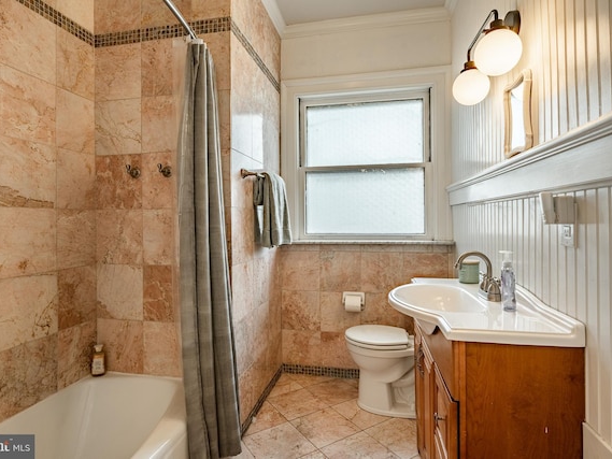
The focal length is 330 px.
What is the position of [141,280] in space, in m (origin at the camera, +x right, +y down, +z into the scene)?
(-0.88, 0.27, 1.77)

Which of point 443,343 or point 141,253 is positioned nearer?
point 443,343

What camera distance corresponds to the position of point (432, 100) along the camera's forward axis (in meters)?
2.50

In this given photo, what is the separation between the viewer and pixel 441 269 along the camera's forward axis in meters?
2.41

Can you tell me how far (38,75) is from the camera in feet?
4.91

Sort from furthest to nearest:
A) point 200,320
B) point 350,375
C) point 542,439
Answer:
point 350,375, point 200,320, point 542,439

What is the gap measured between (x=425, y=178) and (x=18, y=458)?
108 inches

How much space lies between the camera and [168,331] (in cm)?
176

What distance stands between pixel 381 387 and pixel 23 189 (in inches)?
84.9

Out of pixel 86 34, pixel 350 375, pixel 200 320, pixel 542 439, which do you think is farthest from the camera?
pixel 350 375

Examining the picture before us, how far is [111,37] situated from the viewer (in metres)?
1.79

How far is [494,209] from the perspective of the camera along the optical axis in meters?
1.59

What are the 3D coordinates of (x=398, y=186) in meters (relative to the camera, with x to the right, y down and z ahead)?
(0.72, -0.34, 2.60)

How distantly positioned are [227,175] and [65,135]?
2.65 ft

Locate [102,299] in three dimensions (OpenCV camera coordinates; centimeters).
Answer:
(-111, 38, 181)

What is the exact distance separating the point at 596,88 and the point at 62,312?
221 centimetres

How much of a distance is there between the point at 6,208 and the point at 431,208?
248 cm

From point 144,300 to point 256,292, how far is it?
63 centimetres

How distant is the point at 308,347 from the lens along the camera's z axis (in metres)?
2.58

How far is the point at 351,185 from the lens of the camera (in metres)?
2.66

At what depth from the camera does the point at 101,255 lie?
1.80 meters

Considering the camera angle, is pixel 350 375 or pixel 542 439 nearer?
pixel 542 439
